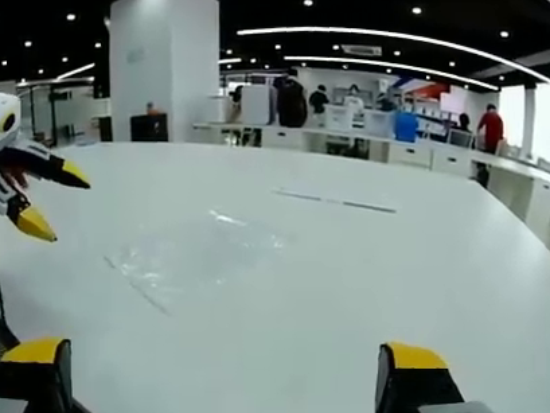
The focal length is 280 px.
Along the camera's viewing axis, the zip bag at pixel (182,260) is 36.5cm out.
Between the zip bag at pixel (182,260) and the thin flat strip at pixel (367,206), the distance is 42.7cm.
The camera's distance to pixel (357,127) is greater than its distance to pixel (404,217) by 192.7cm.
